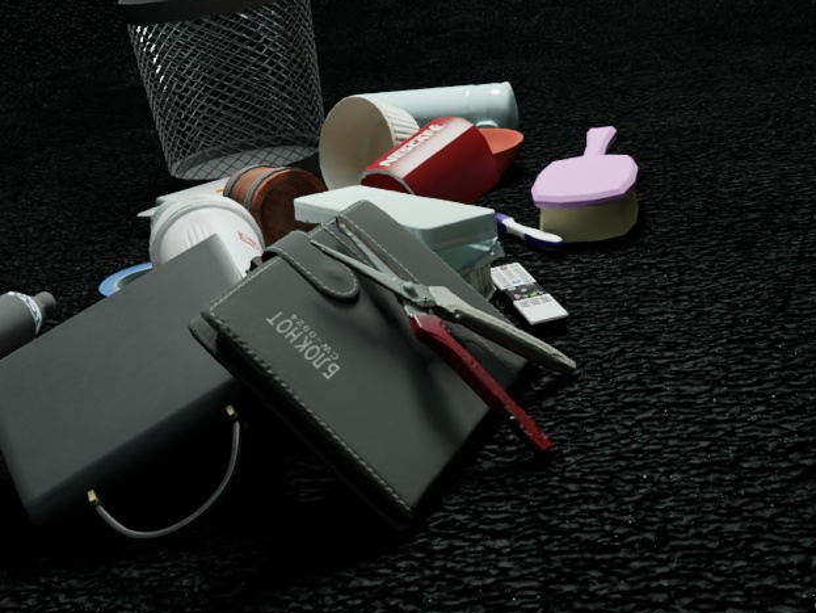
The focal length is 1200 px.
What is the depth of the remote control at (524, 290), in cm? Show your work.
Opposite edges: (495, 265), (552, 322)
Physical size across the line of sight ≈ 6.0 cm
Apparent size = √((552 − 495)² + (322 − 265)²) = 81 px
Distance from the camera = focal length × physical size ÷ apparent size = 1200 × 6.0 ÷ 81 = 88.9 cm
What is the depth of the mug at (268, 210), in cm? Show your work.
Opposite edges: (222, 190), (325, 190)
Physical size across the line of sight ≈ 9.9 cm
Apparent size = 325 − 222 = 103 px
Distance from the camera = focal length × physical size ÷ apparent size = 1200 × 9.9 ÷ 103 = 115.3 cm
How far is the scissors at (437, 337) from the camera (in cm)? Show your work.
Opposite edges: (314, 240), (549, 450)
Physical size across the line of sight ≈ 19.2 cm
Apparent size = √((549 − 314)² + (450 − 240)²) = 315 px
Distance from the camera = focal length × physical size ÷ apparent size = 1200 × 19.2 ÷ 315 = 73.1 cm
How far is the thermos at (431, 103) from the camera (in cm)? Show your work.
Opposite edges: (365, 97), (515, 98)
Physical size across the line of sight ≈ 18.0 cm
Apparent size = √((515 − 365)² + (98 − 97)²) = 150 px
Distance from the camera = focal length × physical size ÷ apparent size = 1200 × 18.0 ÷ 150 = 144.0 cm
